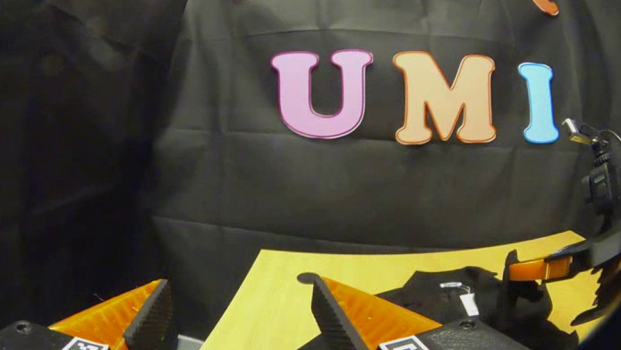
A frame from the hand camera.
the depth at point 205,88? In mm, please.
848 millimetres or so.
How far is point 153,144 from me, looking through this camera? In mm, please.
About 837 millimetres.
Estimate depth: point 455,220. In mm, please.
Roughly 814 millimetres.
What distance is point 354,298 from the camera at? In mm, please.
Roughly 131 millimetres from the viewpoint.
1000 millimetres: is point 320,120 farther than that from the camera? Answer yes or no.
No.
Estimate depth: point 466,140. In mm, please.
767 millimetres or so.
